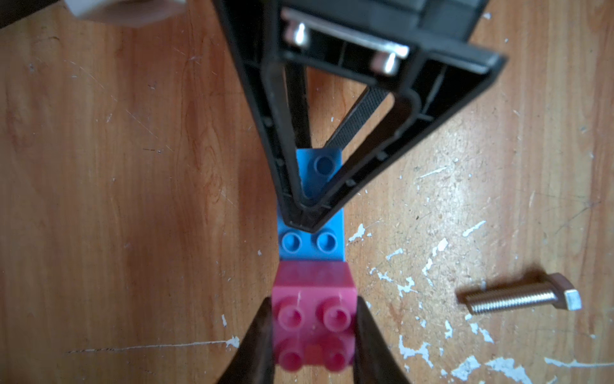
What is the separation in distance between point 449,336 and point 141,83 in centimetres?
32.6

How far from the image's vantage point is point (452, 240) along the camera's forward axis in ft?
0.556

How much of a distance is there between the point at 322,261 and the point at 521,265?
0.176 m

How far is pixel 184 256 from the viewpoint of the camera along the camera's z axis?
0.192m

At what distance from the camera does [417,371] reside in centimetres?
17.9

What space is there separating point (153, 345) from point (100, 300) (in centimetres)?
6.4

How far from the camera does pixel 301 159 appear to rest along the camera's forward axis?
94 millimetres

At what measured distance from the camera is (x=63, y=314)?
0.685ft

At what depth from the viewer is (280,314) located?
2.87 inches

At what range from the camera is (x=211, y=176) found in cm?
18.5

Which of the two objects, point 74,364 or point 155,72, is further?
point 74,364

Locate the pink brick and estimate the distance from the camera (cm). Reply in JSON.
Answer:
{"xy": [313, 292], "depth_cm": 7.6}

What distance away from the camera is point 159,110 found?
0.608 ft

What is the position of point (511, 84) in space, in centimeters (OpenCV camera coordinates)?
(14.9, -7.0, 16.0)

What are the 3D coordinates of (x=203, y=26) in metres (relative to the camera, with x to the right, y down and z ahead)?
(-0.088, -0.123, 0.177)

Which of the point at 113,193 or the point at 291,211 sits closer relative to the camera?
the point at 291,211

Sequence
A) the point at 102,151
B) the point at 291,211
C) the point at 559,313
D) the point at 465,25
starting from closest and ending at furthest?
the point at 465,25
the point at 291,211
the point at 559,313
the point at 102,151

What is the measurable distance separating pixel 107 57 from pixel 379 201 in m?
0.260
